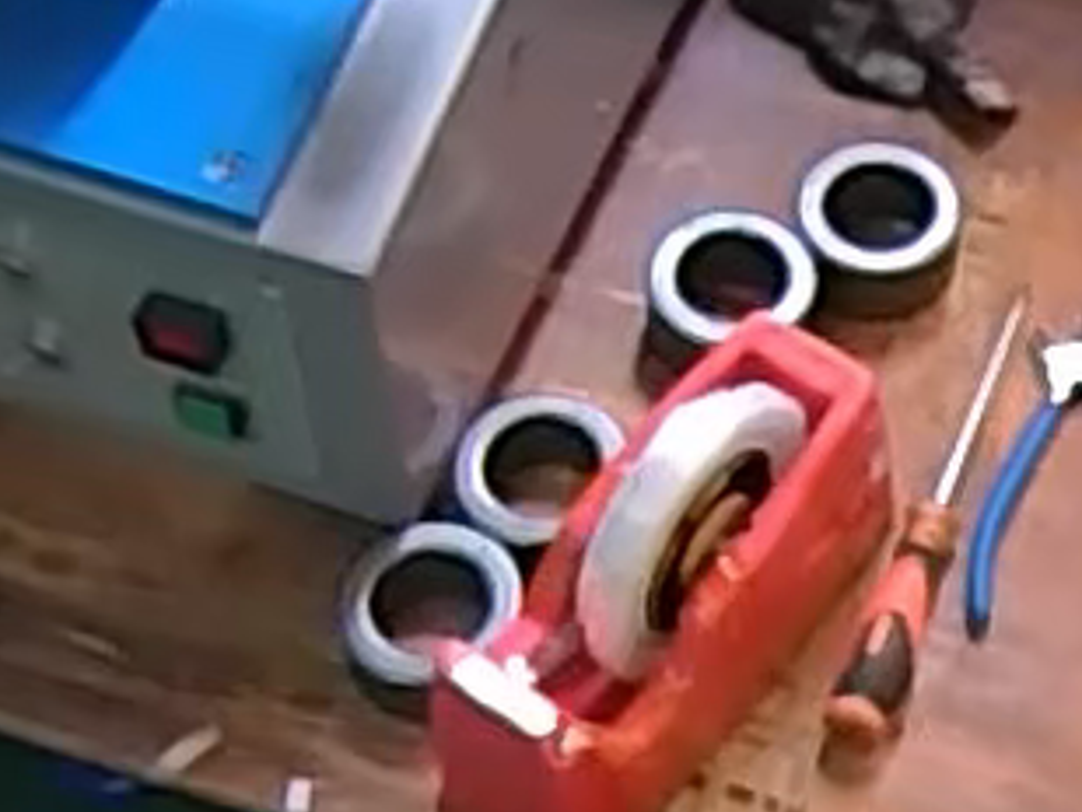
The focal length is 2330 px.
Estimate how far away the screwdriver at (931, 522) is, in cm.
91.4
